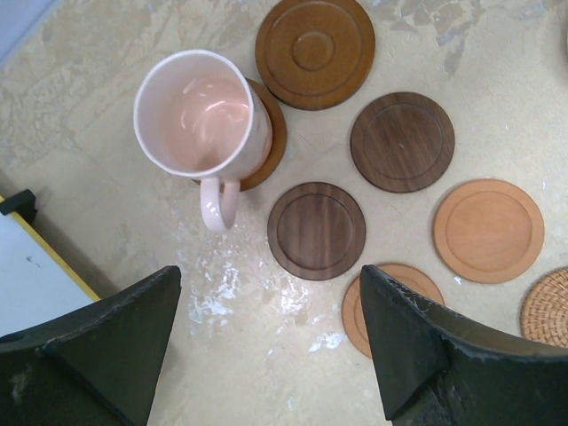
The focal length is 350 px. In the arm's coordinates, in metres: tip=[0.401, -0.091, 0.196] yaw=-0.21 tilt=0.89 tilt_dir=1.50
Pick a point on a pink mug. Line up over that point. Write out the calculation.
Pink mug: pixel (201, 123)
Where the gripper would land: (308, 252)
Error right in the image: about -0.097 m
Error up in the image: about 0.118 m
Image right, in the arm's axes = (cos(yaw), sin(yaw)) = (cos(-0.21), sin(-0.21)) = (0.978, -0.208)
Image up, in the arm's axes = (-sin(yaw), cos(yaw)) = (0.208, 0.978)
Move = error right * image right + error up * image up = -0.097 * (0.978, -0.208) + 0.118 * (0.208, 0.978) = (-0.070, 0.136) m
Goal = tip + move = (0.401, -0.091) + (-0.070, 0.136) = (0.331, 0.045) m
Length of the move = sqrt((-0.070)^2 + 0.136^2) = 0.153 m
Lined up before the move (within 0.02 m)? 0.153 >= 0.02, so no
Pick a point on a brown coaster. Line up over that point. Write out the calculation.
Brown coaster: pixel (403, 139)
Where the gripper would land: (308, 252)
Error right in the image: about 0.085 m
Error up in the image: about 0.100 m
Image right, in the arm's axes = (cos(yaw), sin(yaw)) = (cos(-0.21), sin(-0.21)) = (0.978, -0.208)
Image up, in the arm's axes = (-sin(yaw), cos(yaw)) = (0.208, 0.978)
Move = error right * image right + error up * image up = 0.085 * (0.978, -0.208) + 0.100 * (0.208, 0.978) = (0.104, 0.080) m
Goal = tip + move = (0.401, -0.091) + (0.104, 0.080) = (0.505, -0.011) m
Length of the move = sqrt(0.104^2 + 0.080^2) = 0.131 m
Lined up before the move (within 0.02 m)? 0.131 >= 0.02, so no
